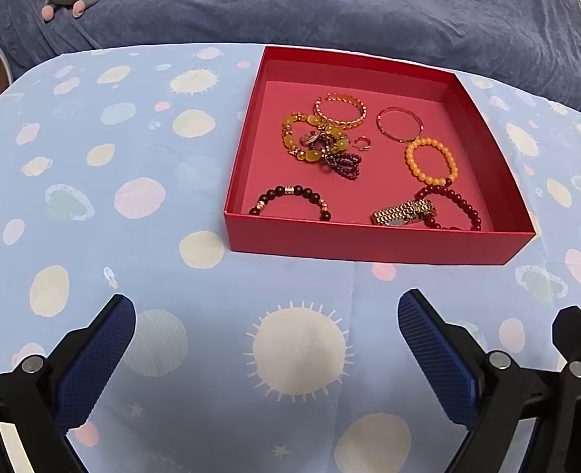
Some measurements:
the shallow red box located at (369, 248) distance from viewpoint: 22.5 centimeters
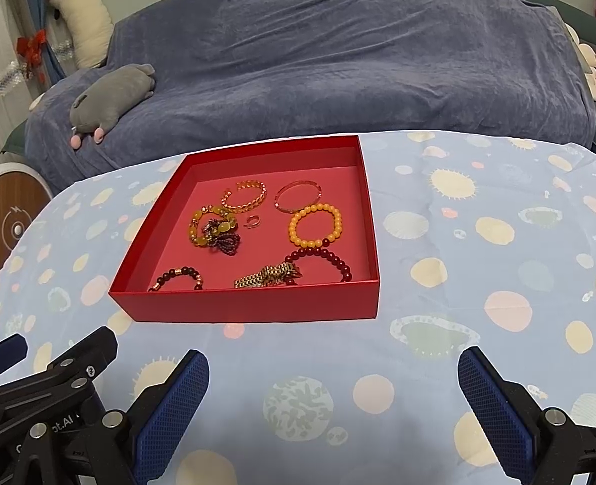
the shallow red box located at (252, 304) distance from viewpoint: 23.6 centimeters
